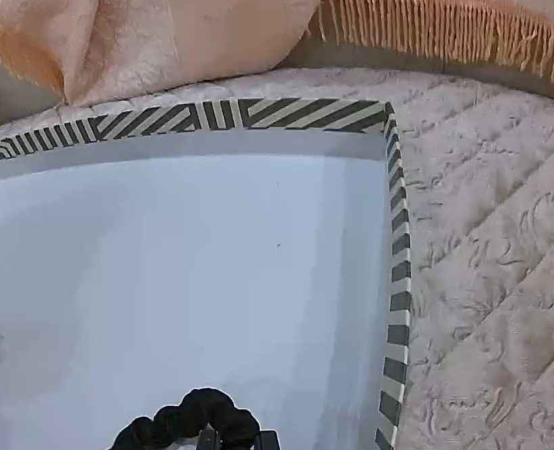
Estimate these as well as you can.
Between the point at (476, 312) and the point at (359, 397), the lens is nearest to the point at (359, 397).
The point at (8, 36) is at a depth of 30.5 cm.
The picture puts the point at (90, 419) at a depth of 14.4 cm.
The z-distance from the camera to the point at (302, 188) is 22.0 cm.
Between the point at (167, 434) and the point at (193, 140), the one lying at greater depth is the point at (193, 140).
From the point at (359, 397) to the point at (167, 434) it is 7.0 cm.
